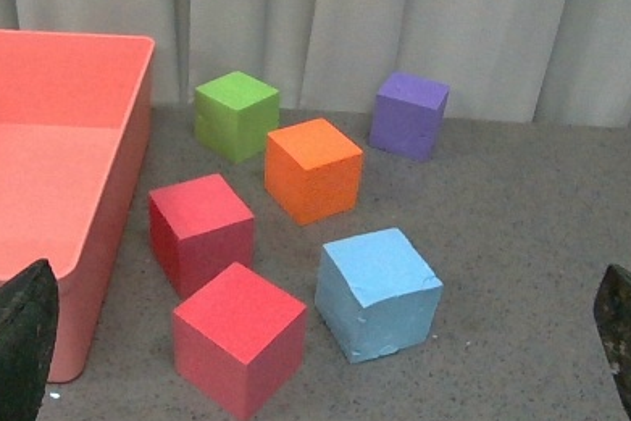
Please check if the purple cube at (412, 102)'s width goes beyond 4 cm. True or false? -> True
